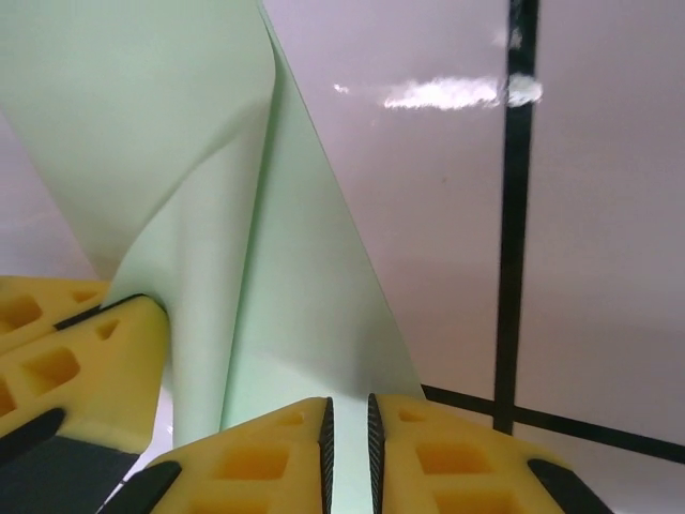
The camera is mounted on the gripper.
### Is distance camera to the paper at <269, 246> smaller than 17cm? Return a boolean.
true

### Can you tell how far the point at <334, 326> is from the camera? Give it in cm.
9.5

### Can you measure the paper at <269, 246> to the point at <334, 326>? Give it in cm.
2.3

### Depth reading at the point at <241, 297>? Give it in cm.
10.6

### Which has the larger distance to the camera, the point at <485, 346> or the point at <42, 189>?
point at <42, 189>

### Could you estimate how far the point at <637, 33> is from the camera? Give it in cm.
5.1

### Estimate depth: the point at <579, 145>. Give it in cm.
5.9

